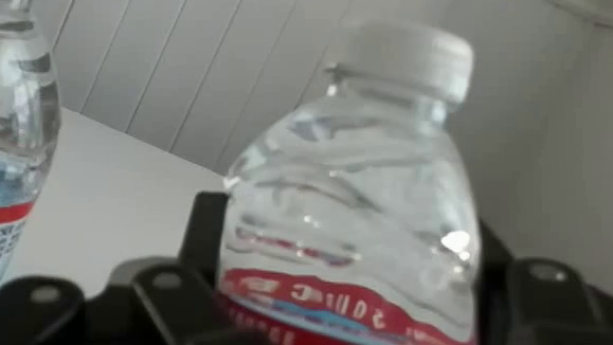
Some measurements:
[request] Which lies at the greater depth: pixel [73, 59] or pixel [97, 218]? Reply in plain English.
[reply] Pixel [73, 59] lies farther out.
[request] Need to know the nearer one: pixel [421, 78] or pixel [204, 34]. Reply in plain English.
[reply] Going with pixel [421, 78].
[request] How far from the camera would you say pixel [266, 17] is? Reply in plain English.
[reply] 1217 millimetres, roughly.
